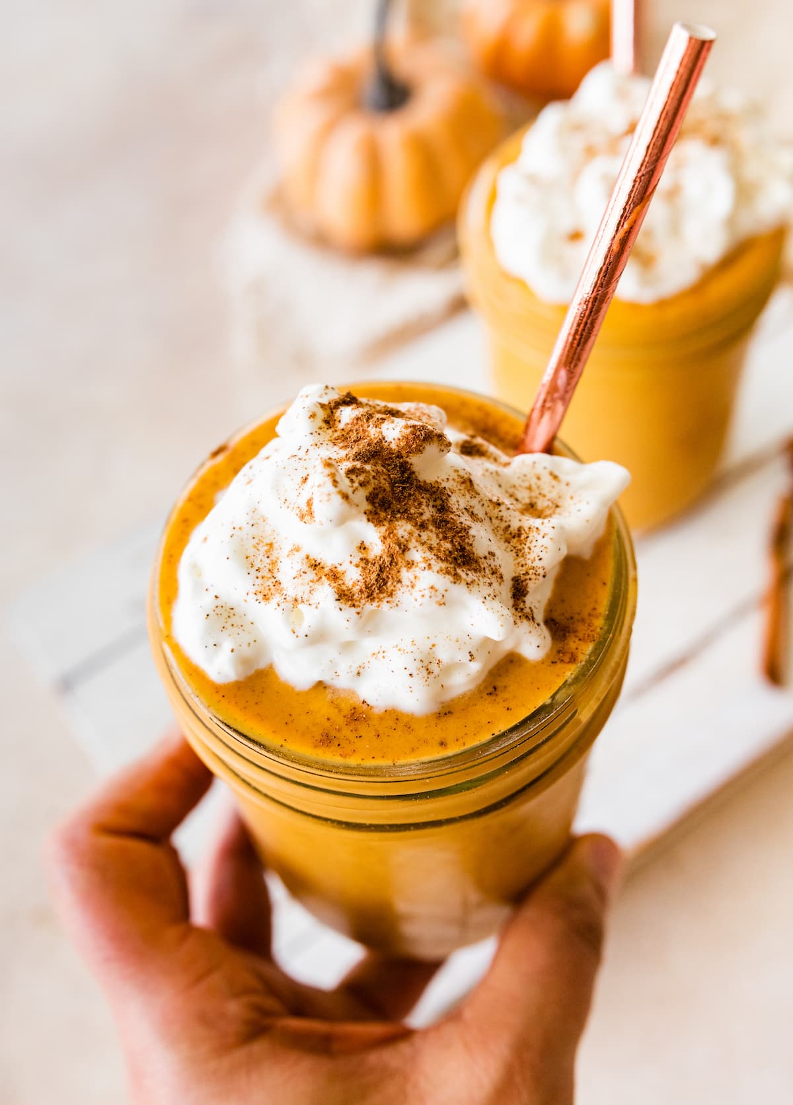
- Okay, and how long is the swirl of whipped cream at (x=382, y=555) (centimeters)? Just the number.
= 7.3
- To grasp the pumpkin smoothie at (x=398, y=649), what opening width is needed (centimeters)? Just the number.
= 7.7
